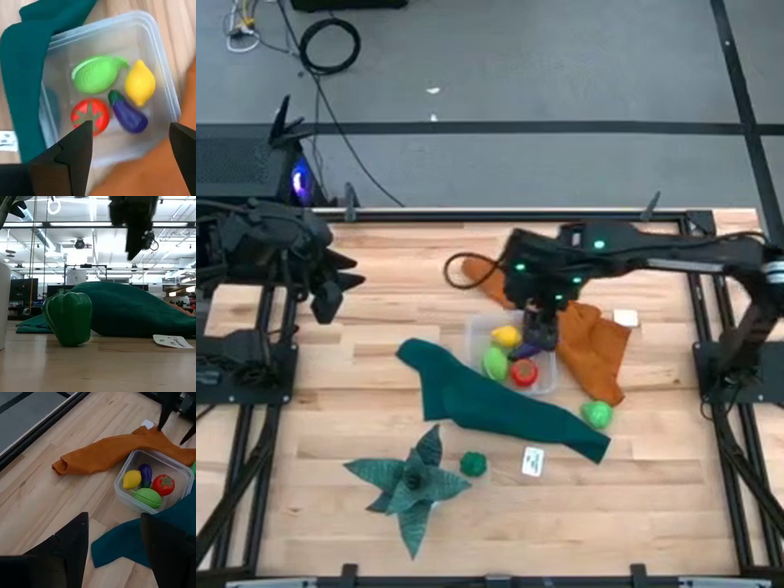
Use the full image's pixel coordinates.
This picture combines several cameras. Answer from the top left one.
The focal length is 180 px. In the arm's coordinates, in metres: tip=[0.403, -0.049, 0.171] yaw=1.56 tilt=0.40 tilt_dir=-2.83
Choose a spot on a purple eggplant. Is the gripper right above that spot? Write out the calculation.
Purple eggplant: at (129, 115)
Going straight down, the gripper lands at: (134, 115)
Offset right in the image ≈ -0.007 m
Offset up in the image ≈ 0.000 m
Image right, in the arm's axes = (cos(yaw), sin(yaw)) = (cos(1.56), sin(1.56)) = (0.011, 1.000)
Image up, in the arm's axes = (-sin(yaw), cos(yaw)) = (-1.000, 0.011)
Move = offset right × image right + offset up × image up = -0.007 × (0.011, 1.000) + 0.000 × (-1.000, 0.011) = (0.000, -0.007) m
New position = tip + move = (0.403, -0.049) + (0.000, -0.007) = (0.403, -0.056) m
Distance to move = √(0.000² + (-0.007)²) = 0.007 m
Lined up (within 0.02 m)? 0.007 < 0.02, so yes
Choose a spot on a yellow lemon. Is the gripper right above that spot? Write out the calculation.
Yellow lemon: at (140, 83)
Going straight down, the gripper lands at: (134, 115)
Offset right in the image ≈ 0.009 m
Offset up in the image ≈ 0.044 m
Image right, in the arm's axes = (cos(yaw), sin(yaw)) = (cos(1.56), sin(1.56)) = (0.011, 1.000)
Image up, in the arm's axes = (-sin(yaw), cos(yaw)) = (-1.000, 0.011)
Move = offset right × image right + offset up × image up = 0.009 × (0.011, 1.000) + 0.044 × (-1.000, 0.011) = (-0.044, 0.009) m
New position = tip + move = (0.403, -0.049) + (-0.044, 0.009) = (0.359, -0.040) m
Distance to move = √((-0.044)² + 0.009²) = 0.045 m
Lined up (within 0.02 m)? 0.045 ≥ 0.02, so no
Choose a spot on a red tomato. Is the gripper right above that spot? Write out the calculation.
Red tomato: at (90, 116)
Going straight down, the gripper lands at: (134, 115)
Offset right in the image ≈ -0.058 m
Offset up in the image ≈ -0.001 m
Image right, in the arm's axes = (cos(yaw), sin(yaw)) = (cos(1.56), sin(1.56)) = (0.011, 1.000)
Image up, in the arm's axes = (-sin(yaw), cos(yaw)) = (-1.000, 0.011)
Move = offset right × image right + offset up × image up = -0.058 × (0.011, 1.000) + (-0.001) × (-1.000, 0.011) = (0.000, -0.058) m
New position = tip + move = (0.403, -0.049) + (0.000, -0.058) = (0.403, -0.107) m
Distance to move = √(0.000² + (-0.058)²) = 0.058 m
Lined up (within 0.02 m)? 0.058 ≥ 0.02, so no
